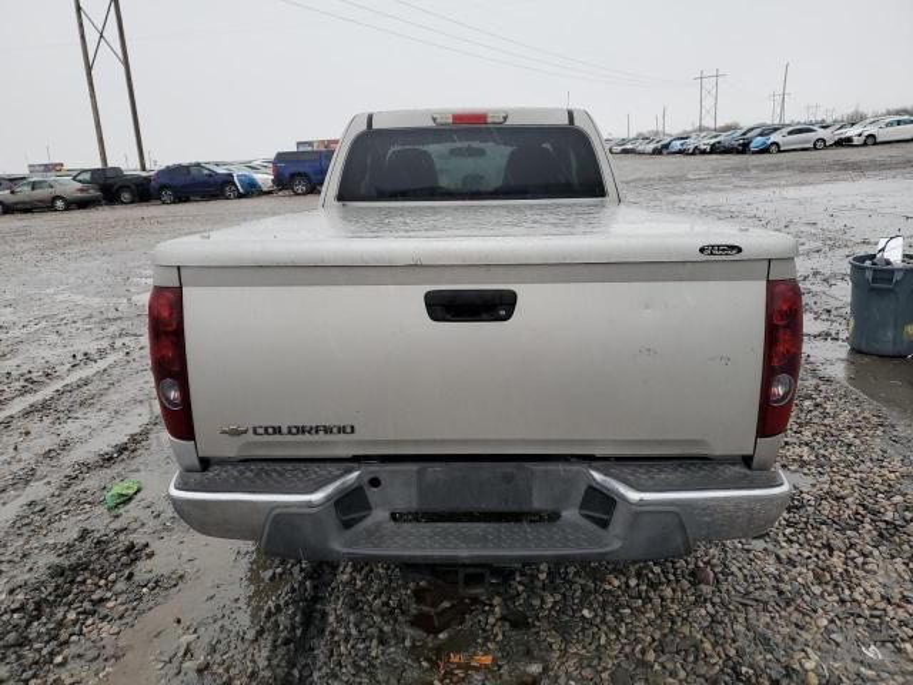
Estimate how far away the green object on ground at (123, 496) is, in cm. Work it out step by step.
Endpoints: (104, 501), (141, 483)
Actual size ≈ 23.6 cm
Size in pixels = √((141 - 104)² + (501 - 483)²) = 41 px
Focal length ≈ 670 px
Distance from the camera = focal length × actual size / size in pixels = 670 × 23.6 / 41 = 385.7 cm
